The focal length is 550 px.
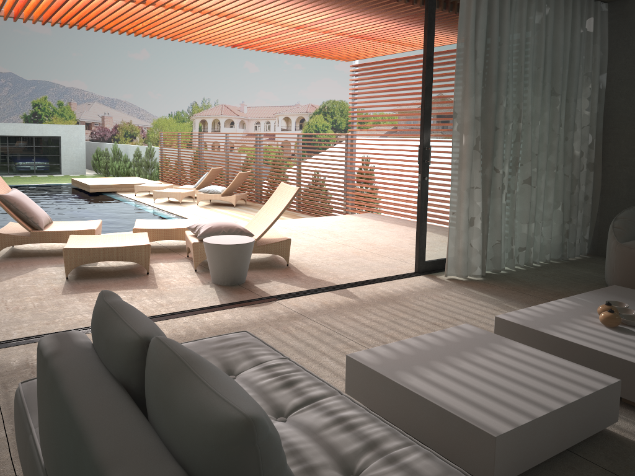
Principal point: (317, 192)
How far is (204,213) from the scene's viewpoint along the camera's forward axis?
38.2 ft

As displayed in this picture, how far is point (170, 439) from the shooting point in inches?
40.0

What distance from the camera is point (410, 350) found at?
2811 millimetres

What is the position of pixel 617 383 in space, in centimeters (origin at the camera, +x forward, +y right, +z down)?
(249, 136, 87)

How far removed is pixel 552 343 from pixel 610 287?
53.9 inches

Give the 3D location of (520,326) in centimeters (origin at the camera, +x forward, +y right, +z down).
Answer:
(325, 120, 80)

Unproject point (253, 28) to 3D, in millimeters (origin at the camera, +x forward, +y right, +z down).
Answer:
(7354, -853, -2200)

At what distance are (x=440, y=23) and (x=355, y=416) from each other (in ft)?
14.4

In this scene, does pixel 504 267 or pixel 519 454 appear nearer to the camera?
pixel 519 454

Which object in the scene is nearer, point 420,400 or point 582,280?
point 420,400

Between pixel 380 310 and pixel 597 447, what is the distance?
1998 mm

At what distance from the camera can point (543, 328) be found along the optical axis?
125 inches

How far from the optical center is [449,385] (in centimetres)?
241

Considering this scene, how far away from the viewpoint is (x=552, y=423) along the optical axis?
2.21m

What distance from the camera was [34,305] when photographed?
14.0 ft

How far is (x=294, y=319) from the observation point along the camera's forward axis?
400 cm

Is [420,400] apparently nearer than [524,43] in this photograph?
Yes

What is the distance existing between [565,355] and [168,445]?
2.61 metres

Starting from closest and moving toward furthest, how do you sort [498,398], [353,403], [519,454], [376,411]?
1. [353,403]
2. [519,454]
3. [498,398]
4. [376,411]

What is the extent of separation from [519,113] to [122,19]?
494cm

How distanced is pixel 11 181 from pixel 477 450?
27531 mm

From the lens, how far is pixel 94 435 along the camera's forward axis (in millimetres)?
1056

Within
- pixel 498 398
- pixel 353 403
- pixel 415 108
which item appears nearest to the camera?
pixel 353 403
